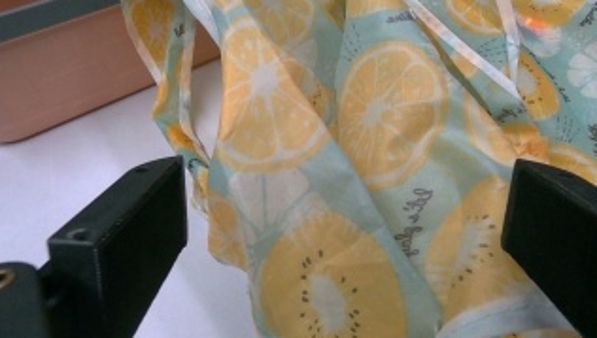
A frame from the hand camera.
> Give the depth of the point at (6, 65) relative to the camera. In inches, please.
I'd say 9.9 in.
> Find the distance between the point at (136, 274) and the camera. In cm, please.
Depth: 7.8 cm.
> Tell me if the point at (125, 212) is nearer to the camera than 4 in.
Yes.
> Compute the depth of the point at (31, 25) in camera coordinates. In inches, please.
Somewhere near 9.6 in.
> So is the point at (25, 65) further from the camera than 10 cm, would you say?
Yes.
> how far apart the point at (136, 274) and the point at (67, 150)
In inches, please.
approx 9.8 in
